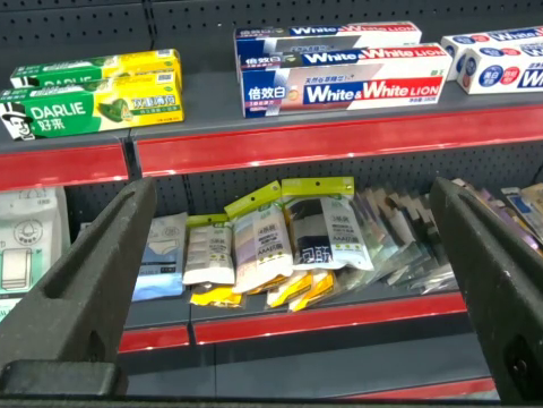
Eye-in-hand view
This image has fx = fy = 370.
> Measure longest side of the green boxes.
Tip to tip, the green boxes measure about 7.3 inches.
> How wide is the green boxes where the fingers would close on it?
The breadth of the green boxes is about 2.0 inches.
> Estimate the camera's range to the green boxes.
The camera depth at the green boxes is 15.2 inches.
